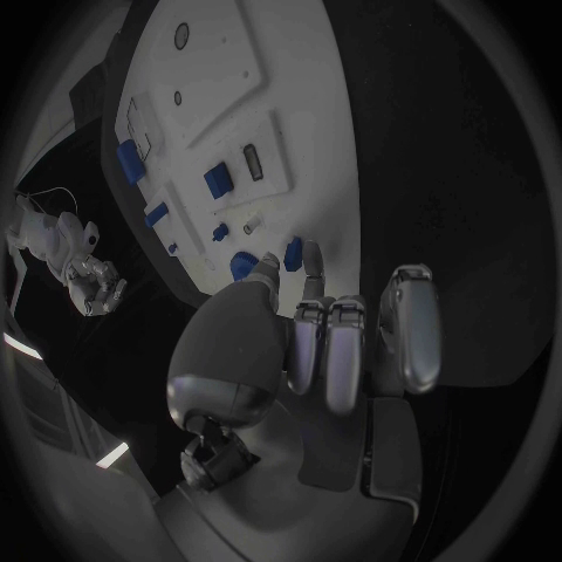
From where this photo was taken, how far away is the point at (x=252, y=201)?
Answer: around 0.153 meters
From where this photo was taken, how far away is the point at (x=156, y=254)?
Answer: around 0.469 meters
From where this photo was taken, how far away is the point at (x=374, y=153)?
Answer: around 0.085 meters
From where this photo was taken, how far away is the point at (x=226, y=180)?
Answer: around 0.131 meters
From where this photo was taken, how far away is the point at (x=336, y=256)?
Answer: around 0.146 meters
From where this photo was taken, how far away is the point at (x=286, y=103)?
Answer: around 0.084 meters
